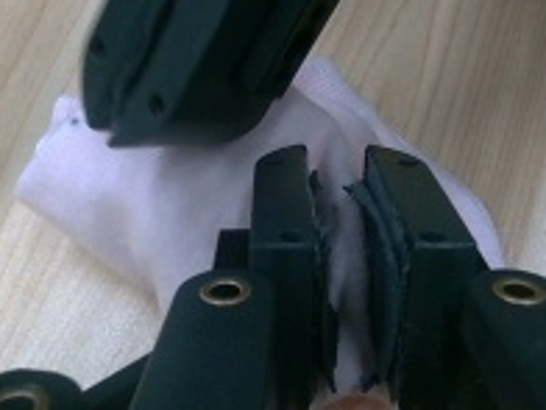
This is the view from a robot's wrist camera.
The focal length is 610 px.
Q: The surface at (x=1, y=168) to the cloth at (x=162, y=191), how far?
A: 0.067 m.
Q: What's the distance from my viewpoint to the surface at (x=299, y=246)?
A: 0.075 m.
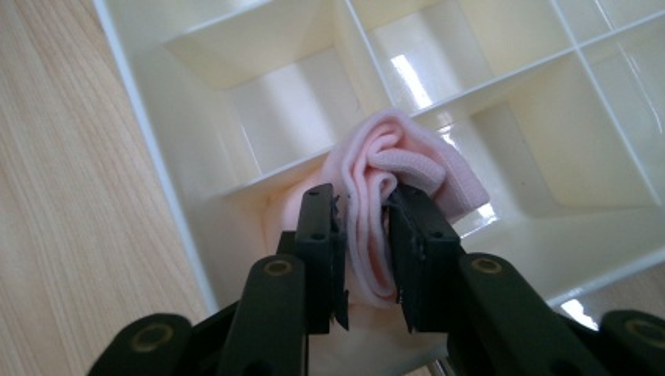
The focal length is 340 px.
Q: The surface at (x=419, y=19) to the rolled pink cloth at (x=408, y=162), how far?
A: 0.116 m.
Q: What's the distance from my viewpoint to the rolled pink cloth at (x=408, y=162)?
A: 0.079 m.
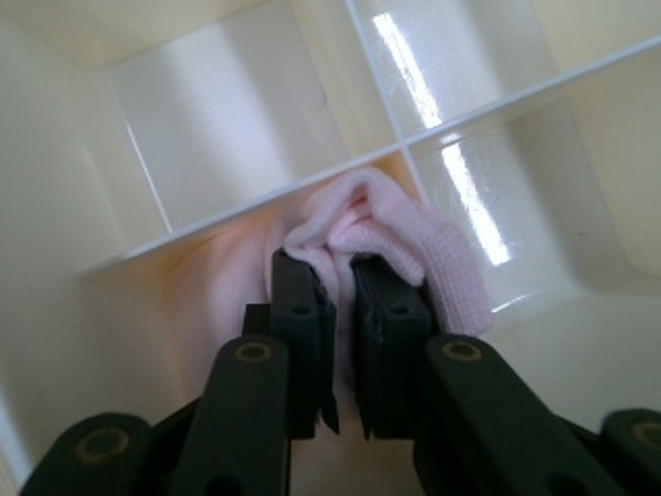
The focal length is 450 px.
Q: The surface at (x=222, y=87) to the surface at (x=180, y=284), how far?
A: 0.057 m.
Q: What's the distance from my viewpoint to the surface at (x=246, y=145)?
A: 0.126 m.
